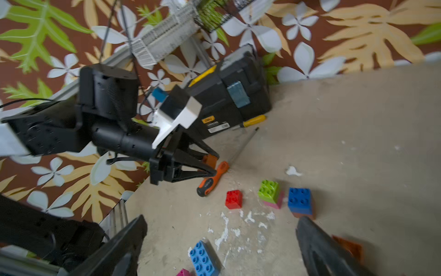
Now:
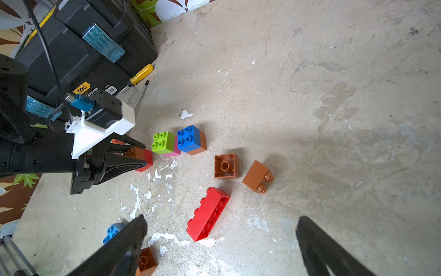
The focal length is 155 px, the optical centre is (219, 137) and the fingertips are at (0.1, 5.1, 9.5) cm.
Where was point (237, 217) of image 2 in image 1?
out of view
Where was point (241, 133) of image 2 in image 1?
[369, 223]
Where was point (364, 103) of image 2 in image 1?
out of view
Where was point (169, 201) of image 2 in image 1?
[258, 252]
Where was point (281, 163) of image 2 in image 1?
out of view
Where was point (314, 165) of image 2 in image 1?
out of view
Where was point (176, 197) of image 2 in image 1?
[267, 253]
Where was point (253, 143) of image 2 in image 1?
[387, 245]
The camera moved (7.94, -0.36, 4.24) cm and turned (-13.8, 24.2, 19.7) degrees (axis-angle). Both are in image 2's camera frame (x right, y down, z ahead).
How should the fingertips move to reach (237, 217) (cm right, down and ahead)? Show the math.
Same point in image 1: out of view, so can't triangulate
Depth by eye ≈ 21.3 cm
Right of the camera ≈ 2.5 cm
Down from the camera ≈ 10.3 cm
From the fingertips = (right, down, depth) - fingertips = (2.5, 10.3, 21.3) - (0.1, 5.1, 9.5) = (2.4, 5.2, 11.8) cm
Is that point where the fingertips would close? no
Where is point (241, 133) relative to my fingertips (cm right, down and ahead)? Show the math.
Same point in image 1: (369, 223)
Lens distortion: small
With the camera's turn undone = (369, 223) rotated by (13.8, -24.2, -19.7) degrees = (279, 136)
Disparity in x = 279 - 241 = 38 px
Pixels from centre = 279 - 219 = 60 px
Depth = (focal length · move right - pixels from centre · move ahead) / disparity = (155 · 7.94 - 60 · 4.24) / 38 = (1230.7 - 254.4) / 38 = 976.3 / 38 = 25.7 cm
Right of the camera = (x - centre x) · depth / focal length = (241 - 219) · 25.7 / 155 = 3.6 cm
Down from the camera = (y - centre y) · depth / focal length = (133 - 137) · 25.7 / 155 = -0.7 cm
From the fingertips = (right, down, depth) - fingertips = (3.6, -0.7, 25.7) - (0.1, 5.1, 9.5) = (3.5, -5.8, 16.2) cm
Is that point where the fingertips would close? no
